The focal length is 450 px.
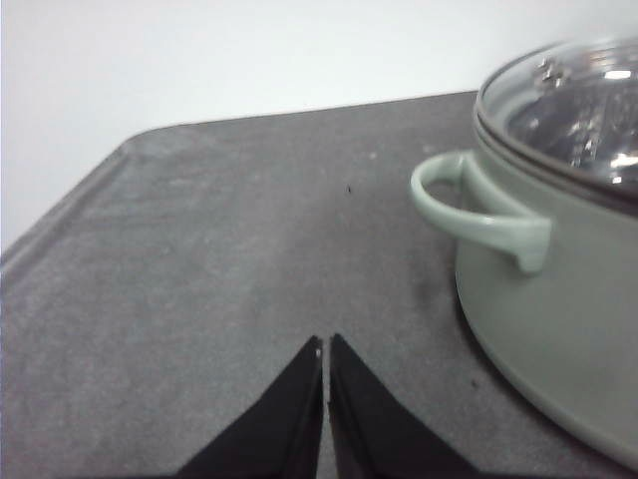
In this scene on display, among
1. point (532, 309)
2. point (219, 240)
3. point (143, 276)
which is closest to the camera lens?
point (532, 309)

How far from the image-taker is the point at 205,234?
0.444 metres

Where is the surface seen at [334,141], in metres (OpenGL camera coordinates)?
(0.003, 0.131, -0.606)

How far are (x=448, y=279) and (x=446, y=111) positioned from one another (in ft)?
1.245

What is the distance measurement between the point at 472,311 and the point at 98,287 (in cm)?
30.8

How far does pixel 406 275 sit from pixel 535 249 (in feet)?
0.590

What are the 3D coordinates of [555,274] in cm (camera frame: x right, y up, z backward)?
(8.7, -1.4, -17.6)

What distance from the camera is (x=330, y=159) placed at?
1.832 feet

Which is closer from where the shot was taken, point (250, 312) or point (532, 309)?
point (532, 309)

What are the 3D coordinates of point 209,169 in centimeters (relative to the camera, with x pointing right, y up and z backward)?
(-15.5, 8.9, -57.7)

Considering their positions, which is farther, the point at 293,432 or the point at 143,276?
the point at 143,276

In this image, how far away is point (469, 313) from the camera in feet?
0.865

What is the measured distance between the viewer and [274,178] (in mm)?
532

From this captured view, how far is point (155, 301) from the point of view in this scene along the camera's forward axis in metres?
0.363

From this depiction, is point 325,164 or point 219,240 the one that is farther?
point 325,164

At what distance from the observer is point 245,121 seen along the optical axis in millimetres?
732

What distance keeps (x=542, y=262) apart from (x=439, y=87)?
59.0cm

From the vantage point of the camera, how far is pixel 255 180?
20.98 inches

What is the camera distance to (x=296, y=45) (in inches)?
26.56

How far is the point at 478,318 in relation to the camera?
24.5 cm

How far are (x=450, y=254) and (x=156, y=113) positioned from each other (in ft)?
1.850

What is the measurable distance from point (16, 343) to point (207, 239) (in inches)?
6.64

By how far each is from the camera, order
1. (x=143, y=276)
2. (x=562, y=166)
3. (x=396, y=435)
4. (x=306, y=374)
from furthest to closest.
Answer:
(x=143, y=276) > (x=562, y=166) > (x=306, y=374) > (x=396, y=435)
